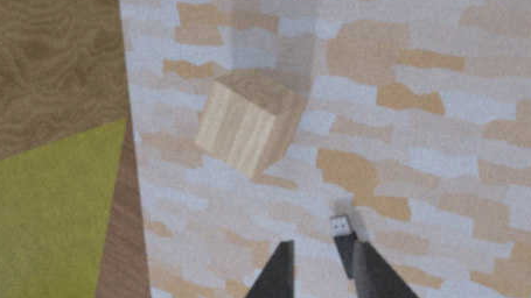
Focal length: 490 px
Looking through the wrist camera, the vertical separation between the gripper's forward line and the cube is 2.1 centimeters up.
The off-center distance of the USB stick from the gripper centerline is 1.9 centimeters to the right.
Measured from the fingertips, the point at (378,36) is 13.7 centimeters away.
The z-distance from the camera to the USB stick is 30.0 centimeters.
To grasp the cube, the jaws have to slide left.
In the photo, the point at (399,228) is found to the right of the gripper.
The forward distance from the fingertips along the gripper's pointing direction to the cube is 10.3 centimeters.
